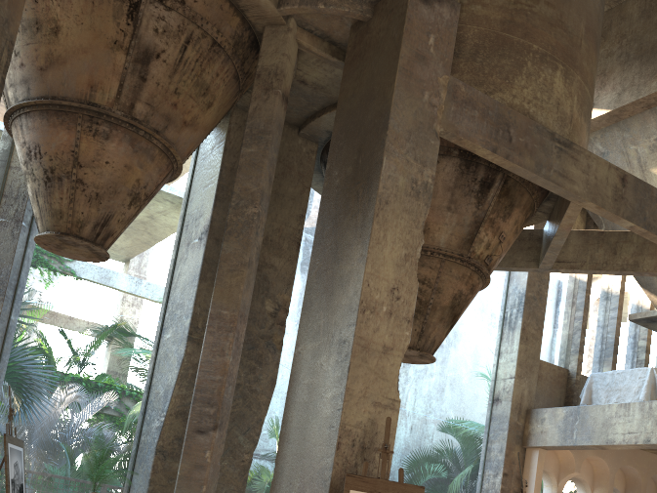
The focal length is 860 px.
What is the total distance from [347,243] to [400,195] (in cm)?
68

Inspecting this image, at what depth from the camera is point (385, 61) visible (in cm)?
894

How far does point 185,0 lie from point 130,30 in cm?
66

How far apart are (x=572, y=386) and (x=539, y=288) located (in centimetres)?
200

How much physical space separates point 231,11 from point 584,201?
16.1 ft

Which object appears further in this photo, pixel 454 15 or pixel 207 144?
pixel 207 144

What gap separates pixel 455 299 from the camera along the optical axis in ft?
38.0

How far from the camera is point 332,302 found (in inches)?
327

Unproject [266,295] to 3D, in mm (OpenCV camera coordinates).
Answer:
(-814, 647, 11406)

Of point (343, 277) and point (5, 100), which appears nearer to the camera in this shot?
point (343, 277)

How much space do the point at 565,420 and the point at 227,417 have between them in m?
8.23

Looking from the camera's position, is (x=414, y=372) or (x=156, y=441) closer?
(x=156, y=441)

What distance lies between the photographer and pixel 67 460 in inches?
1470

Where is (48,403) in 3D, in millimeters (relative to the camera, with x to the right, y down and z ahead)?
(-13318, 7388, 39978)

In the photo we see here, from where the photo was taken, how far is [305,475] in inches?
303

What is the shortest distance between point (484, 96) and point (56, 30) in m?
4.78

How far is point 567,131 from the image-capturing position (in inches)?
448

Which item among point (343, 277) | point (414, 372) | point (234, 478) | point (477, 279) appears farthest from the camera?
point (414, 372)

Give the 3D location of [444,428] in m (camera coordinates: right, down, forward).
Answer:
(7.62, 11.79, 55.12)

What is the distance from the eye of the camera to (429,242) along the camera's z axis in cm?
1135

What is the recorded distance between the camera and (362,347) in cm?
778

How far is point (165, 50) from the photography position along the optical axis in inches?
368

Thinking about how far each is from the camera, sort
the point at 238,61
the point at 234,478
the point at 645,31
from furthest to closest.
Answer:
the point at 645,31, the point at 234,478, the point at 238,61
